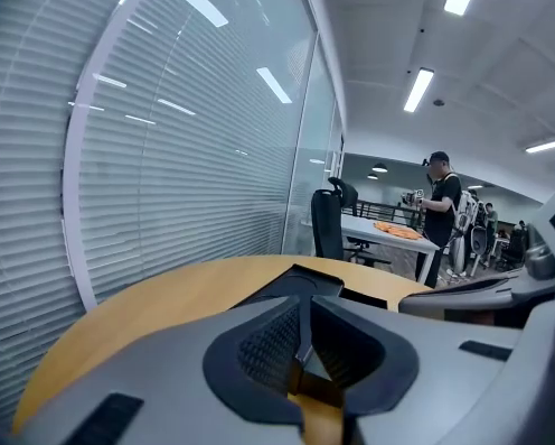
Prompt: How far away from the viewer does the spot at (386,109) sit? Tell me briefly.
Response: I'd say 296.2 centimeters.

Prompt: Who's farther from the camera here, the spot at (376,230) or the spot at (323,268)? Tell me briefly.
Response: The spot at (376,230) lies farther out.

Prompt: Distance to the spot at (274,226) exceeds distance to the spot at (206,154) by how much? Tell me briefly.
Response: 55.8 centimeters more distance.

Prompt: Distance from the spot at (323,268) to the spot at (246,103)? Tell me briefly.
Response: Estimated: 70.1 centimeters.

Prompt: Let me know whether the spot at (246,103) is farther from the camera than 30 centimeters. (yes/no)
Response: Yes.

